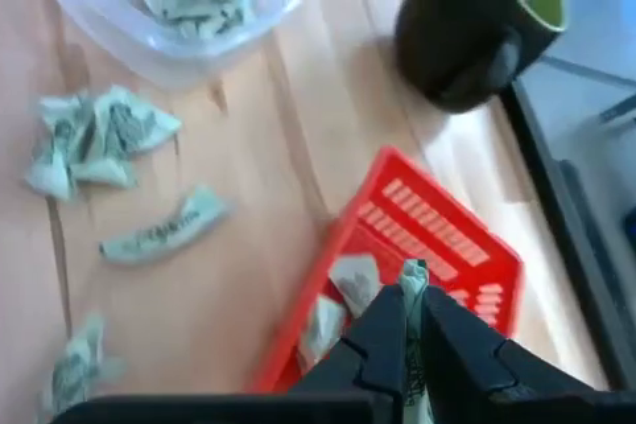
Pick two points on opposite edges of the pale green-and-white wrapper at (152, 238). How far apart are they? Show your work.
True size ≈ 5.4 cm
Endpoints: (115, 260), (220, 199)
Size in pixels = √((220 − 115)² + (260 − 199)²) = 121 px
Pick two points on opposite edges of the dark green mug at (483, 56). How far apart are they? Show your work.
True size ≈ 10.3 cm
Endpoints: (396, 56), (539, 56)
Size in pixels = 539 − 396 = 143 px
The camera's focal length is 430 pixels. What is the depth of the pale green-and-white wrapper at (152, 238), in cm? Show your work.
Depth = focal length × true size / size in pixels = 430 × 5.4 / 121 = 19.2 cm
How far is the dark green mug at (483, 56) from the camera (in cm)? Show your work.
Depth = focal length × true size / size in pixels = 430 × 10.3 / 143 = 31.0 cm
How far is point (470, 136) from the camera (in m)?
0.368
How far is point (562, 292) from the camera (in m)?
0.370
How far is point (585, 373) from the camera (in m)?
0.350
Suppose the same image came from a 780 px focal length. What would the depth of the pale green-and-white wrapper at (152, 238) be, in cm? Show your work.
Depth = focal length × true size / size in pixels = 780 × 5.4 / 121 = 34.8 cm
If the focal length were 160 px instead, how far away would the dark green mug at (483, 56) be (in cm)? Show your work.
Depth = focal length × true size / size in pixels = 160 × 10.3 / 143 = 11.5 cm
